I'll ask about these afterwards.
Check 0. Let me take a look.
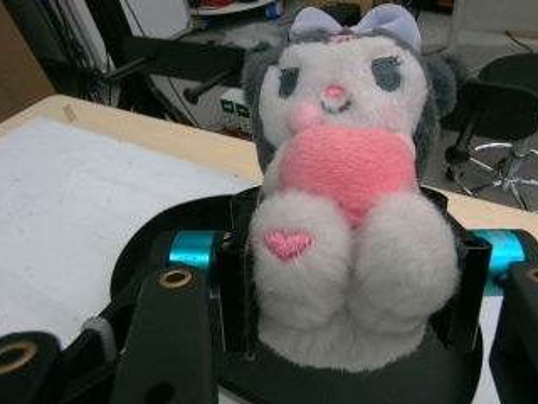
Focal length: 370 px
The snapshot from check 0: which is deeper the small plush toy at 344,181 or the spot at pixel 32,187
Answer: The spot at pixel 32,187, by depth.
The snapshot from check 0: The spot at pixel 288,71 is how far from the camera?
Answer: 0.086 m.
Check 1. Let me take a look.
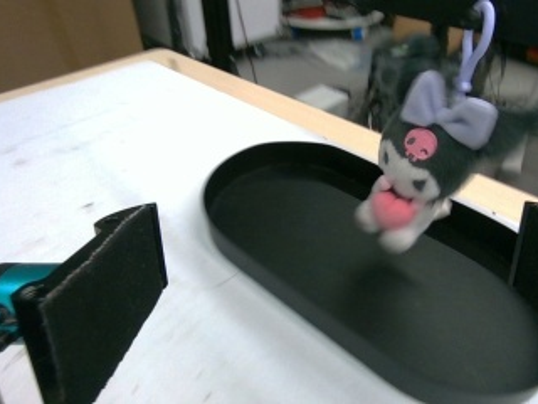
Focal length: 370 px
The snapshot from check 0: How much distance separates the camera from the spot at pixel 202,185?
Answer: About 0.429 m from the camera.
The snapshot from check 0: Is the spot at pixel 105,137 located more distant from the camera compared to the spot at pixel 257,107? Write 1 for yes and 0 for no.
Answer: 1
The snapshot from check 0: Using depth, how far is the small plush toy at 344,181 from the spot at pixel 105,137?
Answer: The distance is about 0.538 m.
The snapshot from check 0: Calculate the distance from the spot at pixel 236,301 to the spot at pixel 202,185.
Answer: 0.359 m
